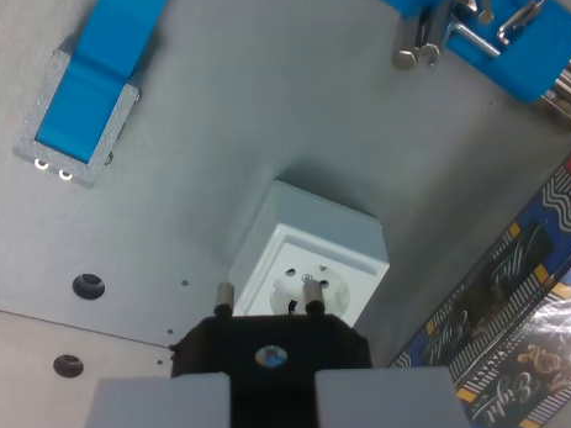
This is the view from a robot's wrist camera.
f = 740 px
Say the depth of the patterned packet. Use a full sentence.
The patterned packet has a depth from the camera of 36.3 cm.
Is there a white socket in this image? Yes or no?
Yes
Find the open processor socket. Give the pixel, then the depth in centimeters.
I don't see an open processor socket.
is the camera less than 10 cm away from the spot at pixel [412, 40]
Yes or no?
No
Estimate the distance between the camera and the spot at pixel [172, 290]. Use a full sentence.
The spot at pixel [172, 290] is at a depth of 42.3 cm.
